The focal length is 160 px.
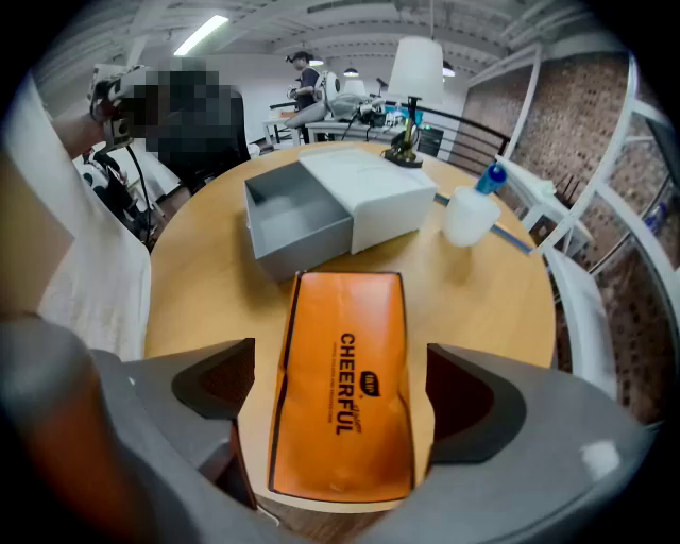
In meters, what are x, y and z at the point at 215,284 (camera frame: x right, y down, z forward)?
(-0.182, 0.023, 0.198)

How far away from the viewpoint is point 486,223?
188 mm

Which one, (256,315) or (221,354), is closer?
(221,354)

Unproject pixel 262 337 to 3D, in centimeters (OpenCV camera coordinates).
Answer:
(-8.7, 7.7, 16.1)

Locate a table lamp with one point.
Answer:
(413,80)

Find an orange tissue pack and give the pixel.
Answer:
[345, 320]

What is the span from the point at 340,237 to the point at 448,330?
176mm

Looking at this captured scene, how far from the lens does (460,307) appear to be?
180mm

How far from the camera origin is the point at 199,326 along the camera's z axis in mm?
162

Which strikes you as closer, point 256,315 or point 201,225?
point 256,315

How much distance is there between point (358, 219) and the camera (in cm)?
18.7

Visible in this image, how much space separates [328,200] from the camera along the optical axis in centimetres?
29.1

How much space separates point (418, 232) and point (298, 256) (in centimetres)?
20.5

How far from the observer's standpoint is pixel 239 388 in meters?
0.071

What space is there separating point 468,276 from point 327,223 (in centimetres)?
23.6

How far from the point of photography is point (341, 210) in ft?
0.886

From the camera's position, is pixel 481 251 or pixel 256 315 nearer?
pixel 256 315

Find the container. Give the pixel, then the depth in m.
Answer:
(303, 250), 0.179 m

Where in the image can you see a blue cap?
[493, 173]

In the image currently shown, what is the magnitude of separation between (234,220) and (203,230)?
0.246 feet

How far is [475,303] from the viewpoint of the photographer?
182 millimetres
